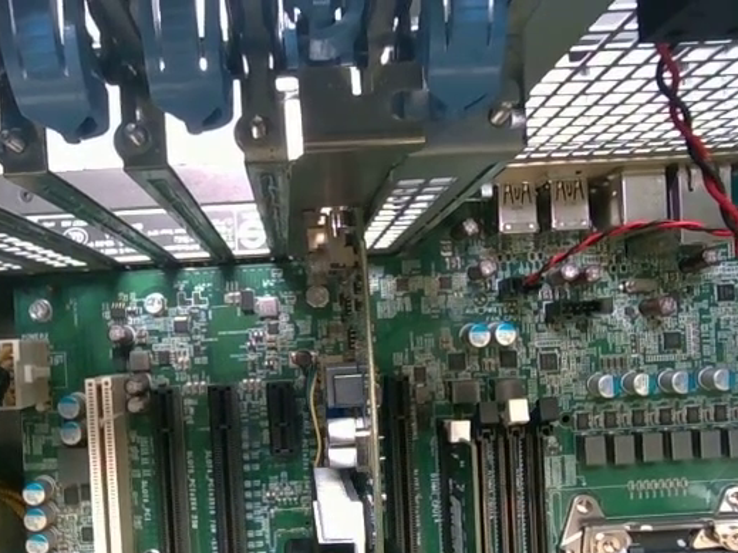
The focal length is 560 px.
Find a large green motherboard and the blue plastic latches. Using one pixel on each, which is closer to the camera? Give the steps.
Large green motherboard: pixel (216, 343), depth ≈ 20.4 cm
Blue plastic latches: pixel (188, 58), depth ≈ 7.9 cm
Comparison: 7.9 < 20.4
Closer to the camera: blue plastic latches
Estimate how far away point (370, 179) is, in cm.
10.9
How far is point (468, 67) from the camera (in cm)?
8.1
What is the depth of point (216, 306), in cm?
20.4
